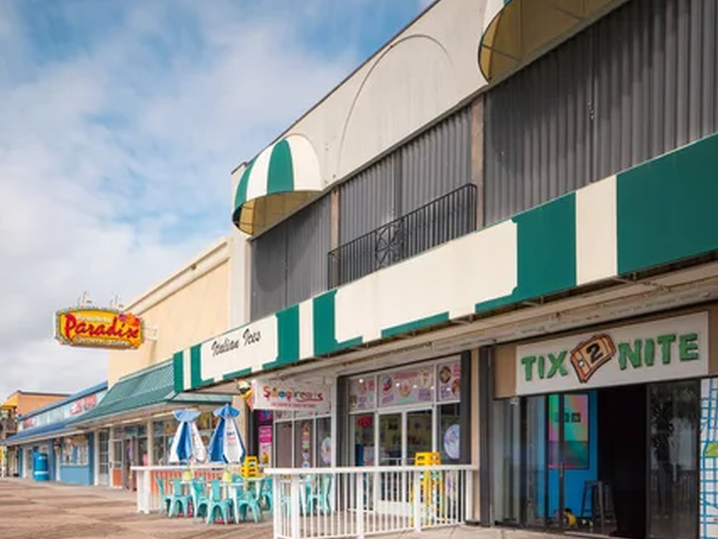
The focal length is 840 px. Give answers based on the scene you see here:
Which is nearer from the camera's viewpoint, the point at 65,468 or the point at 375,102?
the point at 375,102

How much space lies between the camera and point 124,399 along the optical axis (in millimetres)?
28142

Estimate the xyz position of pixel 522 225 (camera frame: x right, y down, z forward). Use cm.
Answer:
(178, -48, 920)

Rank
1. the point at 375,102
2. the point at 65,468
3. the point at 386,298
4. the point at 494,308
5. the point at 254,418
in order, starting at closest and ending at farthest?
the point at 494,308 → the point at 386,298 → the point at 375,102 → the point at 254,418 → the point at 65,468

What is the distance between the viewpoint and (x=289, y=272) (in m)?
17.7

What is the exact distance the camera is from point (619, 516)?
12.0 metres

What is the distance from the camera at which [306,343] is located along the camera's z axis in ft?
46.1

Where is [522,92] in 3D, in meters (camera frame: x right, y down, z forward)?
(2.18, -2.36, 11.25)

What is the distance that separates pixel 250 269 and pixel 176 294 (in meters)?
8.15

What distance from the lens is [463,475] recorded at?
12.2 m

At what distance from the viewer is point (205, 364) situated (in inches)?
731

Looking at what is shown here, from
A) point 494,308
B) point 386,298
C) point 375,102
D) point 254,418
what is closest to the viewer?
point 494,308

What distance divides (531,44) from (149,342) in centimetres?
2210

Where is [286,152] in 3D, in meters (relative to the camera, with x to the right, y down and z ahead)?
(-1.45, -2.33, 16.76)

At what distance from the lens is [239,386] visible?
1849 cm

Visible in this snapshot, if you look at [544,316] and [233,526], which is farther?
[233,526]

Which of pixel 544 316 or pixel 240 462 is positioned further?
pixel 240 462

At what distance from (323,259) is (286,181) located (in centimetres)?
170

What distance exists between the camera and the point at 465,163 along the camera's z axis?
12.5 metres

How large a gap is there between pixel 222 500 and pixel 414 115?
6914 mm

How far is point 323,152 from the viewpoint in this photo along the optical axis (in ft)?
54.3

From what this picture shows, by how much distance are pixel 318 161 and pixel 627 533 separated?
8937 millimetres

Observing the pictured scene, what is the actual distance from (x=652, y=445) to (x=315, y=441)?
28.3 feet
